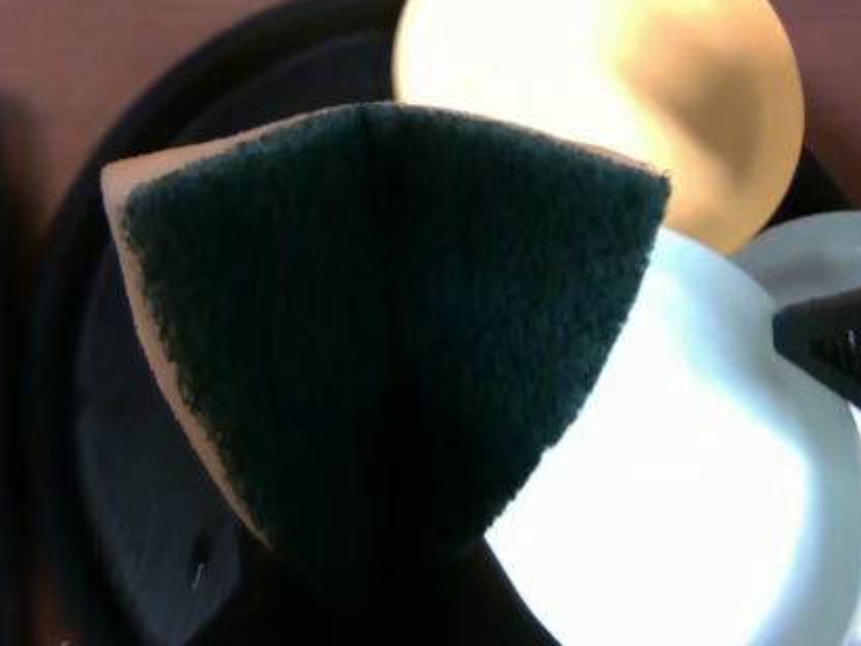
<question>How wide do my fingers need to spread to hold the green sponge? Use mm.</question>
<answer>About 50 mm.</answer>
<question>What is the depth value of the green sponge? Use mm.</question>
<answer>The camera is 72 mm from the green sponge.</answer>
